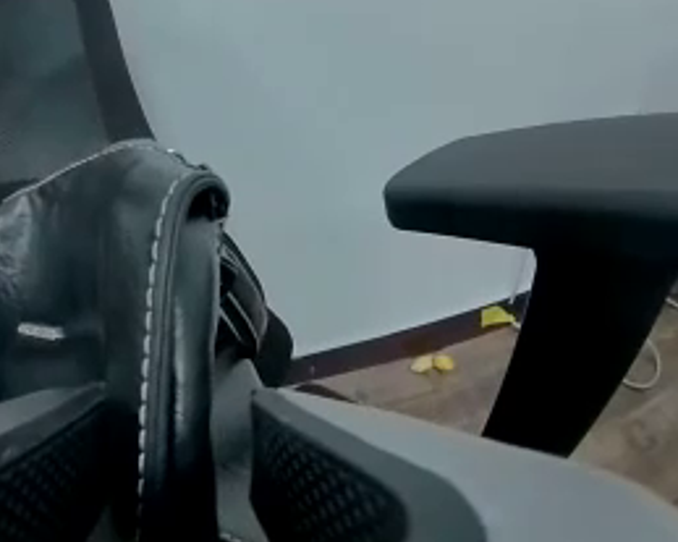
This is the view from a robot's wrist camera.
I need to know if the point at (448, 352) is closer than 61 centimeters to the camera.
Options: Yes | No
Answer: No
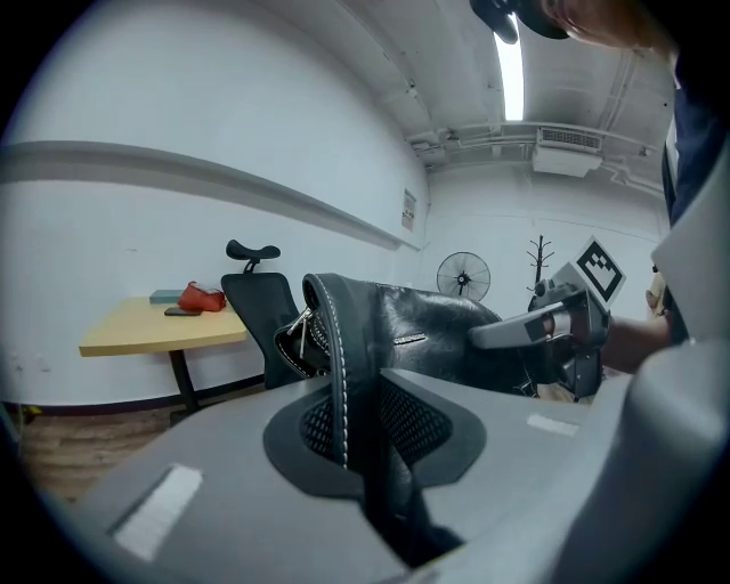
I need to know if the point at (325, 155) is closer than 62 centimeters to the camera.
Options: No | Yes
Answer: No
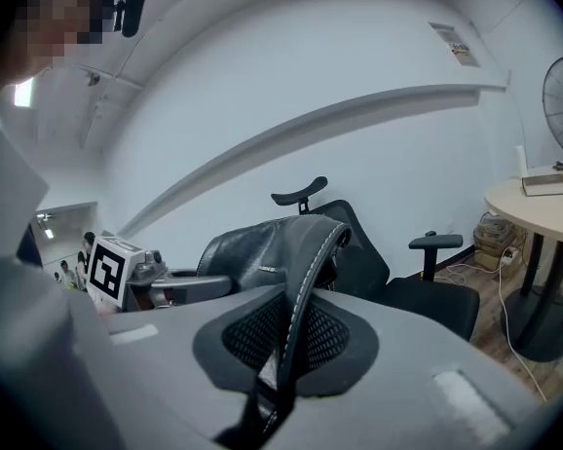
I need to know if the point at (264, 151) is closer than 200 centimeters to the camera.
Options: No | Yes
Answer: Yes
